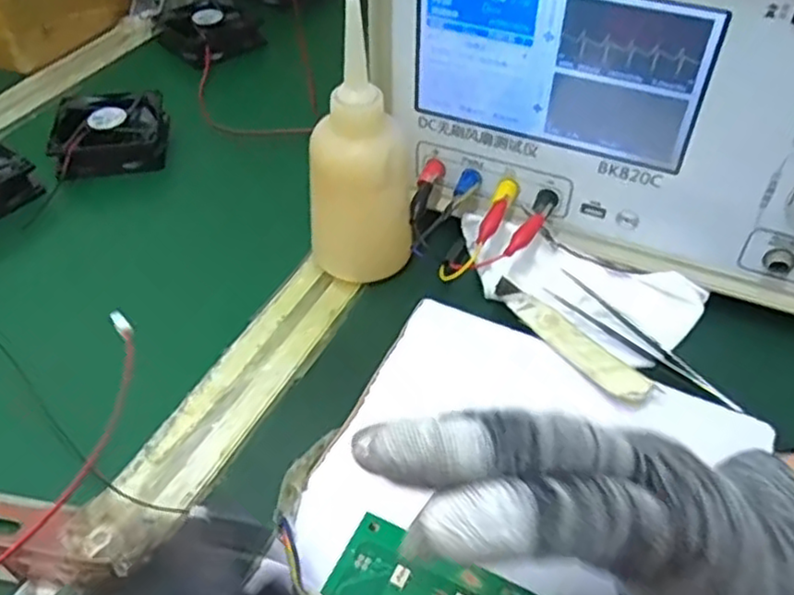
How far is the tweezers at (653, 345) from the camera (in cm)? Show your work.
Edge pixels: (561, 269), (743, 411)
Real span across the view ≈ 12.9 cm
Span in the image = √((743 − 561)² + (411 − 269)²) = 231 px
Focal length ≈ 700 px
Distance = focal length × real span / span in the image = 700 × 12.9 / 231 = 39.1 cm
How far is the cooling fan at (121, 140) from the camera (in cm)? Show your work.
Edge pixels: (47, 141), (169, 131)
Real span across the view ≈ 9.4 cm
Span in the image = √((169 − 47)² + (141 − 131)²) = 122 px
Distance = focal length × real span / span in the image = 700 × 9.4 / 122 = 53.9 cm
